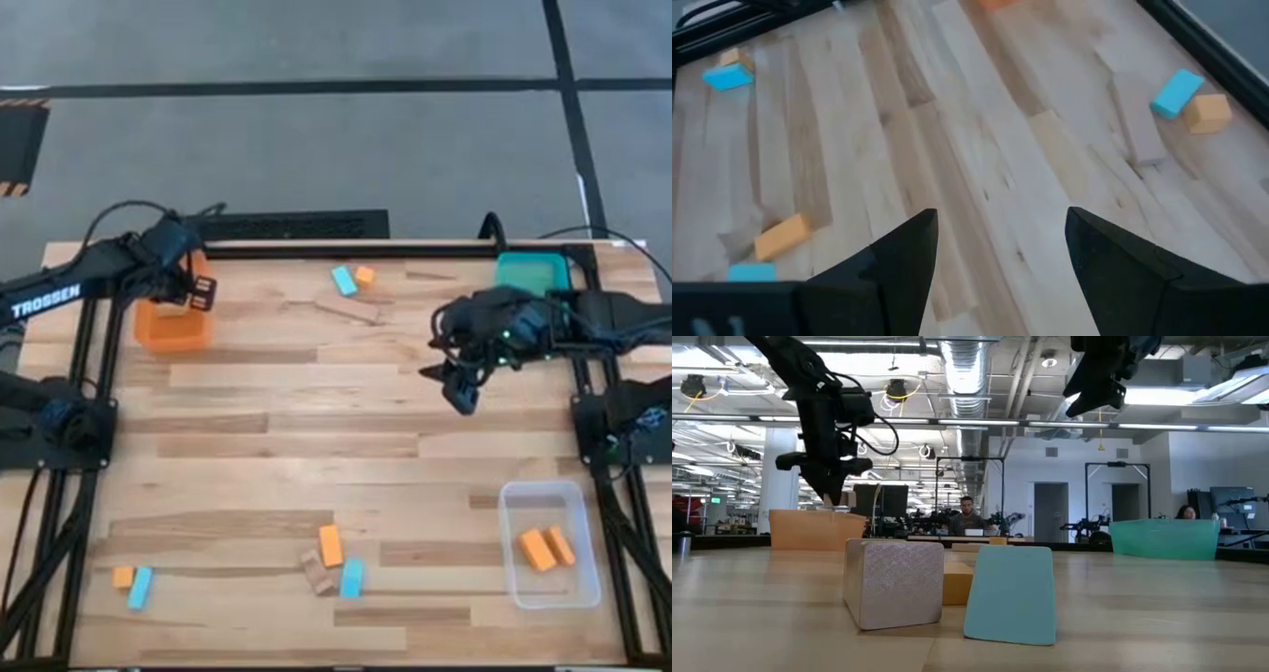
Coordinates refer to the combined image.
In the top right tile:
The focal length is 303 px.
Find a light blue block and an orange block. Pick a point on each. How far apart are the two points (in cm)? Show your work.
Light blue block: at (1177, 91), depth ≈ 34.6 cm
Orange block: at (1207, 111), depth ≈ 31.5 cm
Offset in the image plane ≈ 3.1 cm
Depth offset = 34.6 - 31.5 = 3.1 cm
Straight-line distance = sqrt(offset in the image plane^2 + depth offset^2) = sqrt(3.1^2 + 3.1^2) = 4.4 cm
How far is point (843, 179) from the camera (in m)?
0.38
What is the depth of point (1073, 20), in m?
0.43
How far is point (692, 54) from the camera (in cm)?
52.8
